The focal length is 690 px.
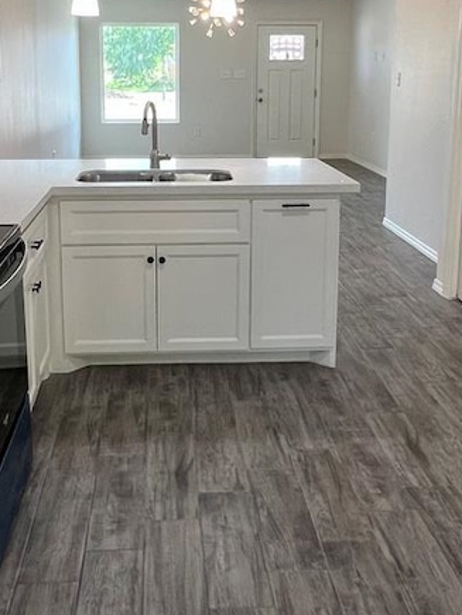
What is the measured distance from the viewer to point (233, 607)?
79.8 inches

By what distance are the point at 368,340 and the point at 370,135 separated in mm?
5977

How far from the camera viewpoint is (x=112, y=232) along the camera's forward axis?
9.99ft

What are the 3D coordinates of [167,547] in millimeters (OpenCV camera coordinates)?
(-197, 714, 2236)

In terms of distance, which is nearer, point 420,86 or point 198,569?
point 198,569

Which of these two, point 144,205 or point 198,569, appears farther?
point 144,205

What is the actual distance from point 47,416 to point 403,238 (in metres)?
3.61

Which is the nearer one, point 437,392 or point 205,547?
point 205,547

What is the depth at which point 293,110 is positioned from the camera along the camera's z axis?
9680 millimetres

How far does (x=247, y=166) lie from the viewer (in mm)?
3496

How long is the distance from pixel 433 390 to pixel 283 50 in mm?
7359

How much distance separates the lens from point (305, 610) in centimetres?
202

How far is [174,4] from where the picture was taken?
887cm

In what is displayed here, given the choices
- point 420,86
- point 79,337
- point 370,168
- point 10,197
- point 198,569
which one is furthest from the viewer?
point 370,168

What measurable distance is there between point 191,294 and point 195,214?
1.25 feet

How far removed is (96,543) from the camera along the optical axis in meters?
2.24

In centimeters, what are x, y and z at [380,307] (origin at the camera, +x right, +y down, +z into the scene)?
(89, -2, 421)

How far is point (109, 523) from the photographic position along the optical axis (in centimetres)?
232

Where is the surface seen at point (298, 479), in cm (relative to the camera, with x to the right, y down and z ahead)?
(24, 59, 258)

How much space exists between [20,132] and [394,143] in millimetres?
3077

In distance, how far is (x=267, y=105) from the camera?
377 inches

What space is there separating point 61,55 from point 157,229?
498 centimetres

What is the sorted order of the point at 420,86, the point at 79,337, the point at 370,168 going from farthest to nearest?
1. the point at 370,168
2. the point at 420,86
3. the point at 79,337
